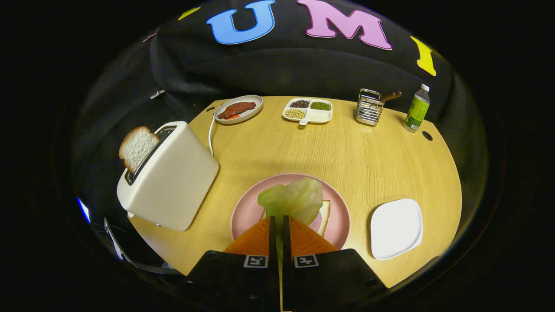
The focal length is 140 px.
How far off is the surface at (367, 224) from whoever took this picture, in mm? Leave out the unit. Answer: 206
How far off is the surface at (299, 84) from whoever took this picture, in mm? Leave out the unit. Answer: 547
How far off is the surface at (246, 131) from whoever took this picture, in mm? Leave out the unit. Answer: 444
How far off is the surface at (221, 183) from whoever took this picture, in mm? Leave out the unit. Answer: 317
How far off is the bread @ (324, 214) from whoever took this picture, in mm? Leave out the unit. Answer: 215
How far off is the surface at (382, 212) from whoever took this picture, in mm? Leave out the unit. Answer: 205
I need to know if the surface at (236, 128) is closer than 1000mm to the camera. True or false? Answer: True
